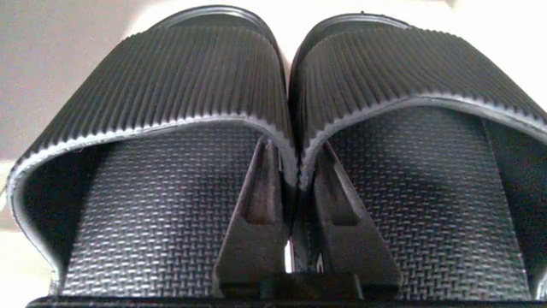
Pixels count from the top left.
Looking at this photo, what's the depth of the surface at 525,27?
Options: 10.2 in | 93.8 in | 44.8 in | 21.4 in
10.2 in
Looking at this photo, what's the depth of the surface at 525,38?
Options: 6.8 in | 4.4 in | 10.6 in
10.6 in
